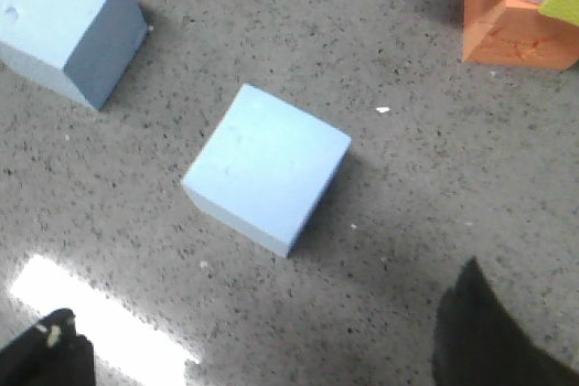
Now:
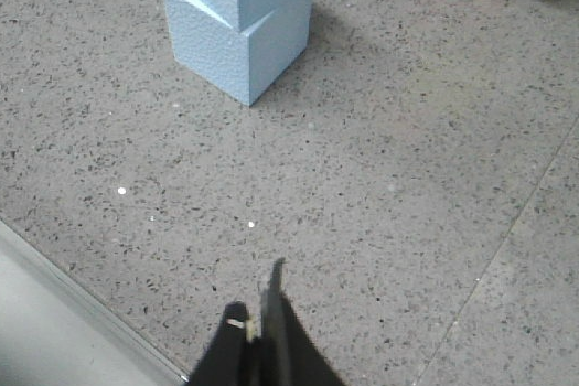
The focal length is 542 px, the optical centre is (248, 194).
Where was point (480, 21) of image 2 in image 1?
[528, 116]
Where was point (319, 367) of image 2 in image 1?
on the gripper
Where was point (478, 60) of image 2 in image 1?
[528, 171]
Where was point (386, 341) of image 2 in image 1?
out of view
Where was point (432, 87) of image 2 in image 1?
[480, 214]
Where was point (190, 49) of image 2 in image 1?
[216, 215]
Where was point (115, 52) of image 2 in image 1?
[130, 205]
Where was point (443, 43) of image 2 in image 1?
[489, 152]
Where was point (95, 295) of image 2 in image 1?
out of view
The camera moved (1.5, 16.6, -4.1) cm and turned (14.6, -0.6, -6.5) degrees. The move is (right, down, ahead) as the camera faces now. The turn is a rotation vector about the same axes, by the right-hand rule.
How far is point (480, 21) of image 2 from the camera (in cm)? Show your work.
In image 1: (528, 116)
Lens distortion: small
Without the rotation = (528, 116) rotated by (-14.6, 0.6, 6.5) degrees = (535, 287)
Shift in y = 287 - 21 = 266 px
Pixels from centre = 287 - 194 = 93 px
Depth = (focal length * move down - pixels from centre * move ahead) / shift = (542 * 16.6 - 93 * (-4.1)) / 266 = (8997.2 - (-381.3)) / 266 = 9378.5 / 266 = 35.3 cm
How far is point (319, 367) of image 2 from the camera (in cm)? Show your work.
In image 1: it moves with the camera, so can't triangulate
Estimated depth ≈ 8.6 cm
